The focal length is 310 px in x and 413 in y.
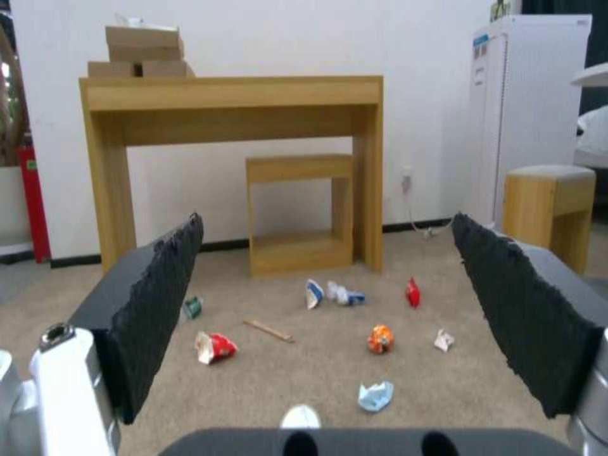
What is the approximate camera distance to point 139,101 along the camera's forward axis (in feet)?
4.388

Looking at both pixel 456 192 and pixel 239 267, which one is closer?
pixel 239 267

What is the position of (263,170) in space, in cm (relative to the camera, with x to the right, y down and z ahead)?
(-22.4, -22.7, 162.6)

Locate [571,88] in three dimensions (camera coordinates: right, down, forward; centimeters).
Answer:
(155.7, -61.0, 176.5)

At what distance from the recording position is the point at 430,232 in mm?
2227

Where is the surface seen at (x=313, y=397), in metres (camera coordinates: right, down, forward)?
(0.025, 0.377, 0.897)

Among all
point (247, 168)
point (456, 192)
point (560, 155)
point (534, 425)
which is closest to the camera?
point (534, 425)

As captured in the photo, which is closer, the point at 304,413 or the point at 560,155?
the point at 304,413

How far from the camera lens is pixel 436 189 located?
2.372m

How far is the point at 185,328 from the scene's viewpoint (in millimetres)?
1257

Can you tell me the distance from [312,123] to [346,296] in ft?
2.811

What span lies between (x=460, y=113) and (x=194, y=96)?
194.0cm

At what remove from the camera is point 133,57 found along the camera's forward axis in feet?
4.358

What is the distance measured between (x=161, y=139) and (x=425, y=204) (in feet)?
6.177

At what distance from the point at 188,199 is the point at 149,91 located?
0.767 meters

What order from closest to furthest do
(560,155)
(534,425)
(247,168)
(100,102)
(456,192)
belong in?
(534,425) → (100,102) → (247,168) → (560,155) → (456,192)

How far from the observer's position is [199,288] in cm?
157.2

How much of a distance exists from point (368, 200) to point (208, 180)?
3.493 ft

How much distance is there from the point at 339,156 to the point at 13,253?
2.199 m

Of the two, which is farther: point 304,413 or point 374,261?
point 374,261

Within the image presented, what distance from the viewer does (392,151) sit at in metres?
2.260

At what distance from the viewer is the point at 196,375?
99.6 centimetres

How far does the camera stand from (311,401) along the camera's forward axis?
0.883 metres
